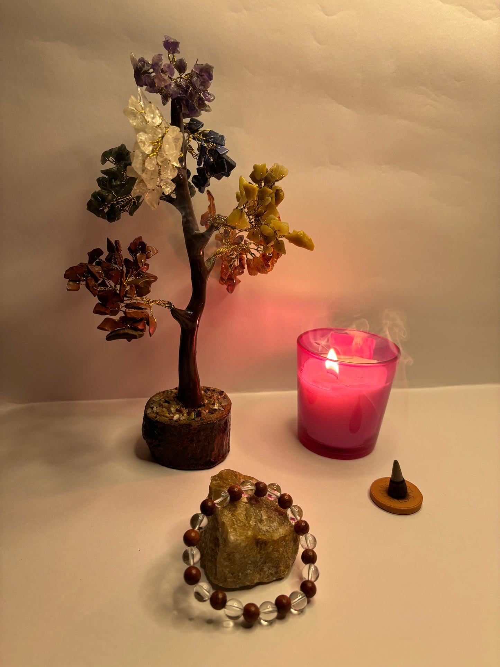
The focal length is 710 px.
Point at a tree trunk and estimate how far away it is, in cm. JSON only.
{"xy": [197, 281], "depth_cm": 41.7}
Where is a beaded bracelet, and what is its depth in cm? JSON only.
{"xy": [234, 602], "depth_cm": 32.2}
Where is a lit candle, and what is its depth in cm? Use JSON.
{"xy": [343, 390], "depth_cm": 42.4}
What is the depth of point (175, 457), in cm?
41.6
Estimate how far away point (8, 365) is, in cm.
48.1
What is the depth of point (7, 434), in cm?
44.5
